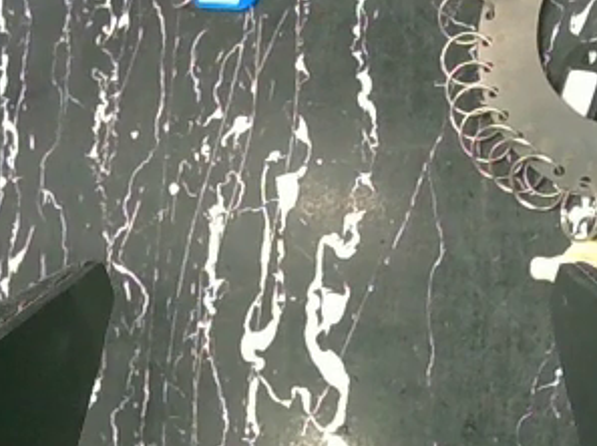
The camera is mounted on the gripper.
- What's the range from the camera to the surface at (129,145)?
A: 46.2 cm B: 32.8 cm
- A
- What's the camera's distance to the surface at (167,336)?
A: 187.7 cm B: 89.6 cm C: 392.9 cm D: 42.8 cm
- D
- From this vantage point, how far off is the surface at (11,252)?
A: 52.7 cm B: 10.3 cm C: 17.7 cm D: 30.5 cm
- A
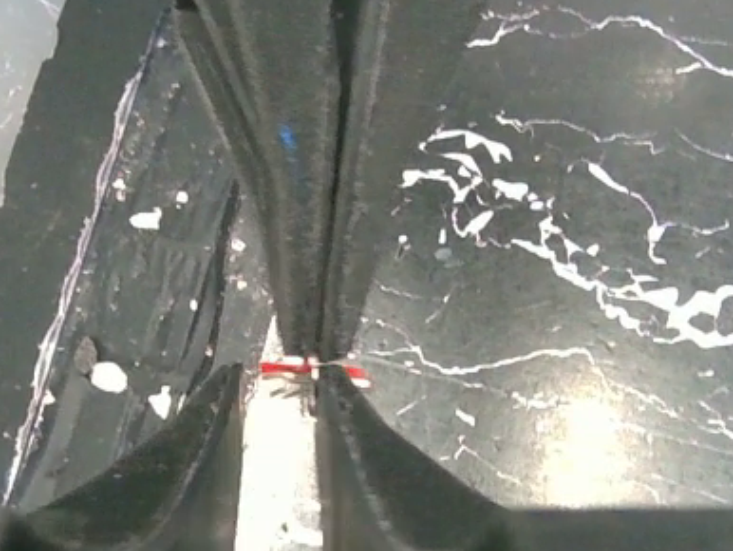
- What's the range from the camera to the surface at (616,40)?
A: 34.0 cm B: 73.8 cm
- A
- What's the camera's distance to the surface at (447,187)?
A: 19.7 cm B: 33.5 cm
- B
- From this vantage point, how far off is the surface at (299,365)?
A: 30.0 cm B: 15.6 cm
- B
